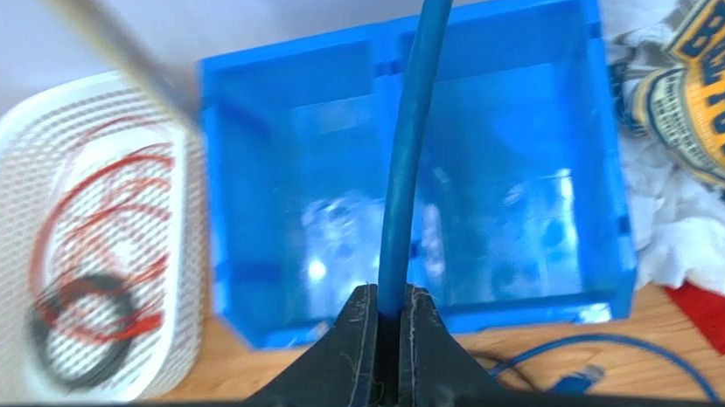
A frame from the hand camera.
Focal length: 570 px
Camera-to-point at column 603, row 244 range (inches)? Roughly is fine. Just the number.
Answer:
16
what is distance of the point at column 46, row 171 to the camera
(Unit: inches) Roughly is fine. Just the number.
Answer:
26
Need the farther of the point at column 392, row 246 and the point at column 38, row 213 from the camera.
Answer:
point at column 38, row 213
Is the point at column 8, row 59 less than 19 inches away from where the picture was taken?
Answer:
No
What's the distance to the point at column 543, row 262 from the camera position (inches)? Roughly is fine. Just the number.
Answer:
19
